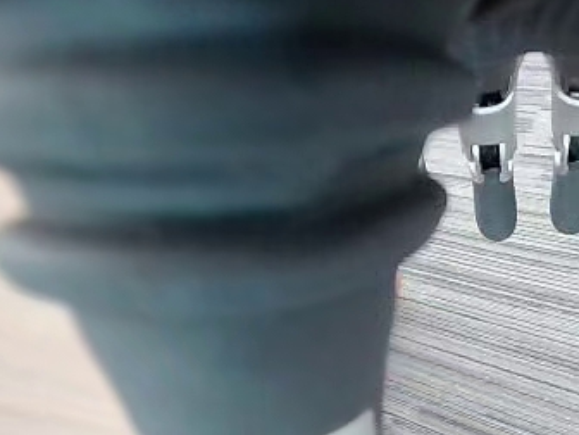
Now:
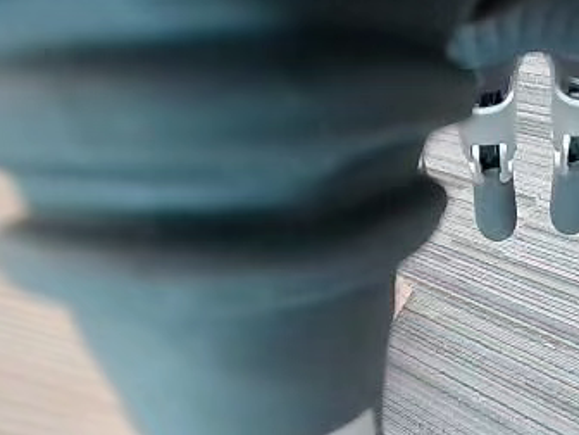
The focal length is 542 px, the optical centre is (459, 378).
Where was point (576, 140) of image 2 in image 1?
on the gripper
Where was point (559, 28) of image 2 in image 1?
on the gripper
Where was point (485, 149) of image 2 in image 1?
on the gripper
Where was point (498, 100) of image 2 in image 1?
on the gripper
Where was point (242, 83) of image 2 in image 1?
on the gripper
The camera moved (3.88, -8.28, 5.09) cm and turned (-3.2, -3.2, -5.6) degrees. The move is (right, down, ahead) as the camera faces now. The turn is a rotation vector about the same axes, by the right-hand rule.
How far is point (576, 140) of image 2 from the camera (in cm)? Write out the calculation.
Same point in image 1: it moves with the camera, so can't triangulate
Depth ≈ 16.2 cm
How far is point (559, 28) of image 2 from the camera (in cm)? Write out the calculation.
Same point in image 1: it moves with the camera, so can't triangulate
Depth ≈ 7.4 cm
